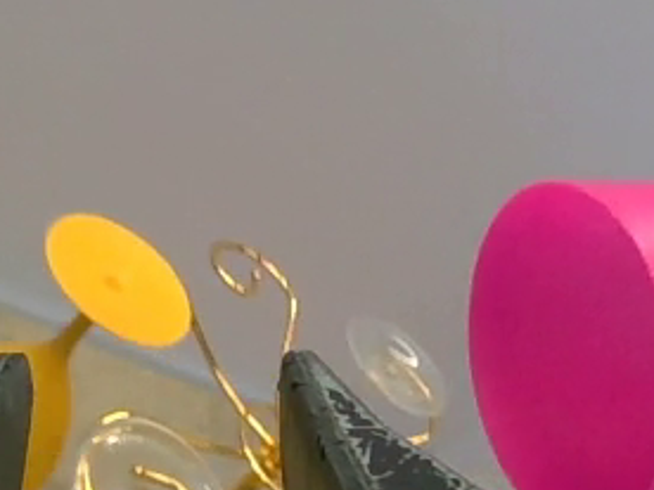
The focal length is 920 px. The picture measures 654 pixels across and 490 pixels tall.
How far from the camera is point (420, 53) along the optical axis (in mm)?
819

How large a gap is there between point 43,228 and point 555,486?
27.79 inches

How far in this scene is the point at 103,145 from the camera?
2.613 ft

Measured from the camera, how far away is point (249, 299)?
38.11 inches

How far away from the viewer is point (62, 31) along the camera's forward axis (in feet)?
2.346

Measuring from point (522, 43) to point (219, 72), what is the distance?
27.2 cm

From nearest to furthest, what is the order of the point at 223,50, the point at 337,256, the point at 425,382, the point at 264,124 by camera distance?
1. the point at 425,382
2. the point at 223,50
3. the point at 264,124
4. the point at 337,256

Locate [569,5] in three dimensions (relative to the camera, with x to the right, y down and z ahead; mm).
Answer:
(208, -208, 824)

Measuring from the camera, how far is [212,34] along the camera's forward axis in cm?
75.3

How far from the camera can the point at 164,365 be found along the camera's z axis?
97.3cm

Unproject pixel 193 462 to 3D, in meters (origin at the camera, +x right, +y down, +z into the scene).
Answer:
(-0.053, 0.086, 0.361)

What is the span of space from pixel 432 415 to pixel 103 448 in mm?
224

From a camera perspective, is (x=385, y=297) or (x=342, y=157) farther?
(x=385, y=297)

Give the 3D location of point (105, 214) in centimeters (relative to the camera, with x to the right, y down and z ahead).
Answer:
(-20.8, -2.9, 84.7)

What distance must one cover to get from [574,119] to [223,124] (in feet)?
1.119

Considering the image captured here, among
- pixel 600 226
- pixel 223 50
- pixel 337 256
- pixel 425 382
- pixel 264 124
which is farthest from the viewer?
pixel 337 256

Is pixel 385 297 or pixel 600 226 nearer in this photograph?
pixel 600 226

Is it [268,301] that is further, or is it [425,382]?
[268,301]

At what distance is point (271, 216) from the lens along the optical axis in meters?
0.900

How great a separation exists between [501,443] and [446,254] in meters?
0.776

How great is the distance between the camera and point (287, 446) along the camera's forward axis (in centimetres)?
13.2

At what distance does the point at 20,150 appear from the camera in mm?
778

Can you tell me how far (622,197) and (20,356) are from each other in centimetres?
13.0
